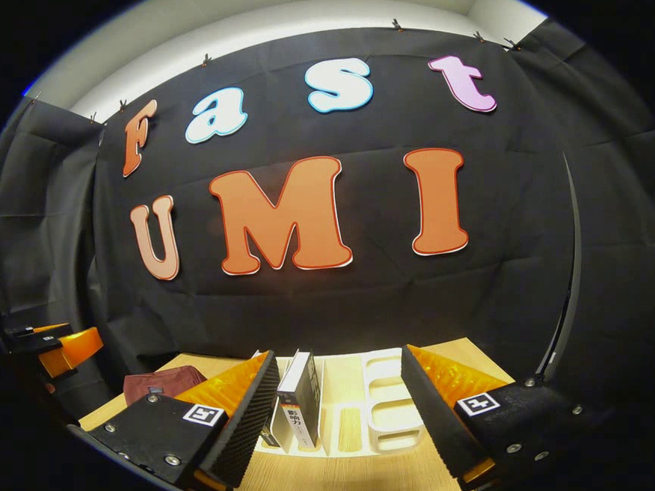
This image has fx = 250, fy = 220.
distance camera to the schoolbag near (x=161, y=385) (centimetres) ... 42.2
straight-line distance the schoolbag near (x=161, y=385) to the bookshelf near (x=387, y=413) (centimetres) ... 56.4
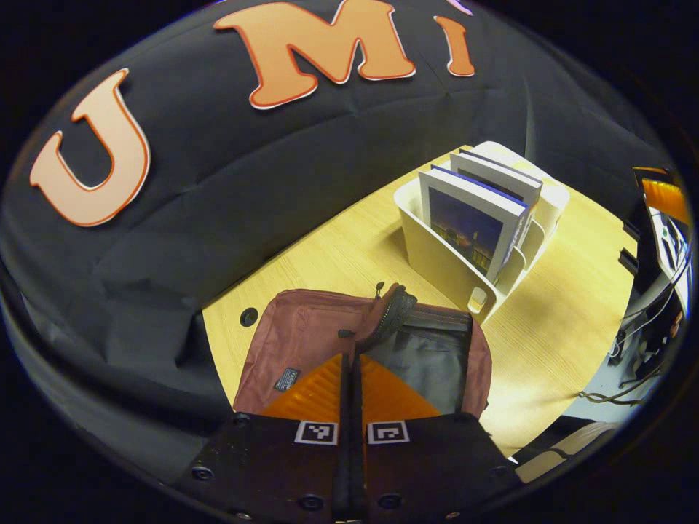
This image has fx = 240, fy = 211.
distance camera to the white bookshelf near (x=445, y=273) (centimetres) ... 39.3
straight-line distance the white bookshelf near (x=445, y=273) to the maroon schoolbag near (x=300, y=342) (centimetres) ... 29.2
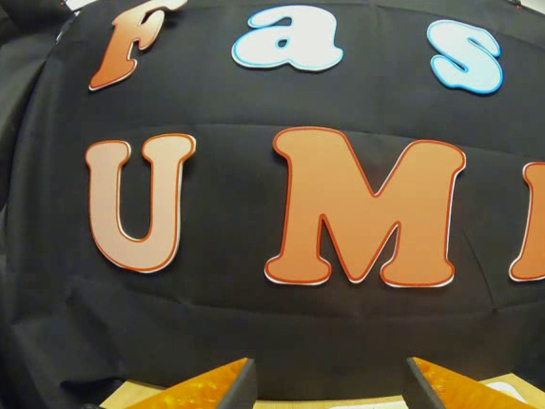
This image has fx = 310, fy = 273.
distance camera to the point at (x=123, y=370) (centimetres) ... 66.8
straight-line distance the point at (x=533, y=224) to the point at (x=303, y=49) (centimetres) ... 69.3
